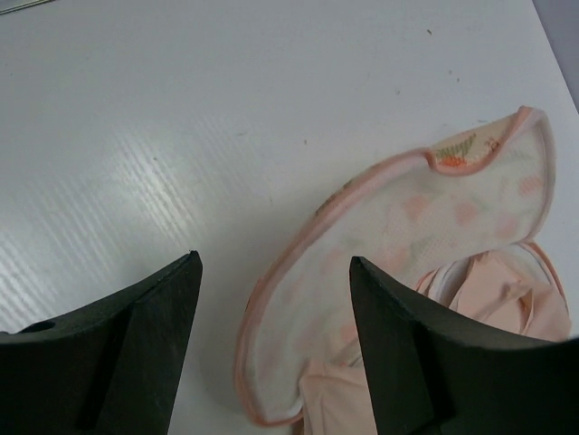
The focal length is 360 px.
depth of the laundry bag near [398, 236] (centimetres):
26.3
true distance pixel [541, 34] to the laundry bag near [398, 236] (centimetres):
39.2
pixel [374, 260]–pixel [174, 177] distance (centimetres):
15.5
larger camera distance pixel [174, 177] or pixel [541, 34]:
pixel [541, 34]
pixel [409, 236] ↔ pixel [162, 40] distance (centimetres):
22.2
